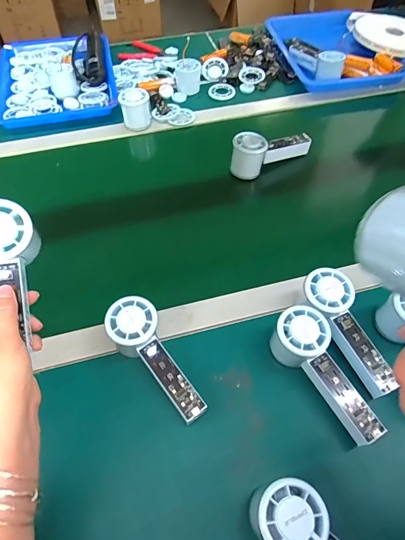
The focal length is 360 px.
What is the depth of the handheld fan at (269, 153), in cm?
62.4
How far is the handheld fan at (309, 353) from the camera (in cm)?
39.0
